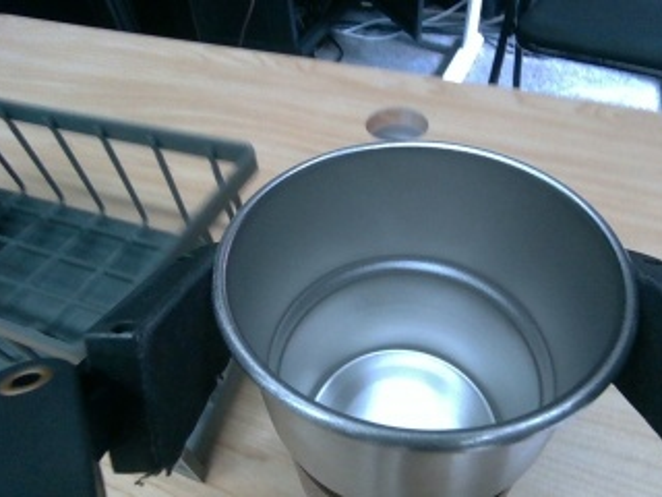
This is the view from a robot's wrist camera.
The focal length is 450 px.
The picture puts the steel cup at <423, 319> at a depth of 135 millimeters.
The distance from the camera to the spot at <358, 351> is 140 millimeters.
The camera is separated from the spot at <427, 71> by 1661 millimeters.
The distance between the lens and the spot at <40, 77> is 458 millimeters.
The distance between the lens and the spot at <654, 230> is 257 millimeters.
Of the two, the spot at <13, 197> and the spot at <584, 338>, the farther is the spot at <13, 197>.
The camera is separated from the spot at <205, 208> by 144 millimeters.
In the real scene, the spot at <427, 71> and the spot at <654, 230> are separated by 1557 millimeters, point to point.
